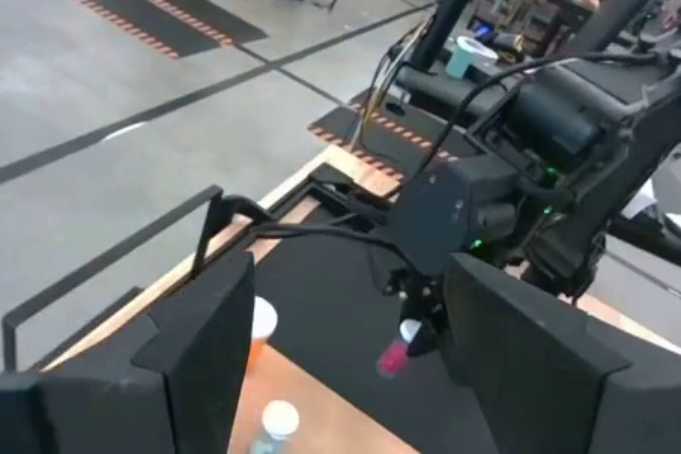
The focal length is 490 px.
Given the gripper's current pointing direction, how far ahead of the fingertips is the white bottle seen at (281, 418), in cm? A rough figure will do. 19 centimetres.
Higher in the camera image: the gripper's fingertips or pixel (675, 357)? The gripper's fingertips.
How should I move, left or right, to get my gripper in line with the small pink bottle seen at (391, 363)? Right.
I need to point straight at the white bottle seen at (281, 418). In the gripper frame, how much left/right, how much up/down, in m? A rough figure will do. Left by 0.03 metres, down by 0.23 metres.
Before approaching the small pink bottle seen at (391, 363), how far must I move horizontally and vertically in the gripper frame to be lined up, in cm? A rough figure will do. Right by 7 centimetres, down by 27 centimetres.
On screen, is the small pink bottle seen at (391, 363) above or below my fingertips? Below.
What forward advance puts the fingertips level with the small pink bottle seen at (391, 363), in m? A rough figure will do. 0.29 metres.
